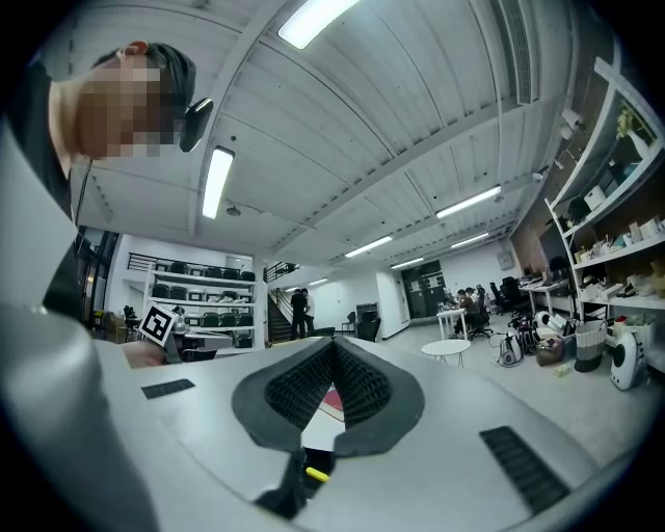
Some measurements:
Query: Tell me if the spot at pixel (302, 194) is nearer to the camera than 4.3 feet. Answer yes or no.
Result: No.
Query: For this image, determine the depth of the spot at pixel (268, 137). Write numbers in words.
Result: Four feet.
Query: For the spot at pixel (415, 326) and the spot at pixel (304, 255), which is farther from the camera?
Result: The spot at pixel (415, 326).
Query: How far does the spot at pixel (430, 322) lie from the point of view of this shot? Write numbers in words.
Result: Seventeen feet.
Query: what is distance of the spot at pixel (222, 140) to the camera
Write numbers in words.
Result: Four feet.
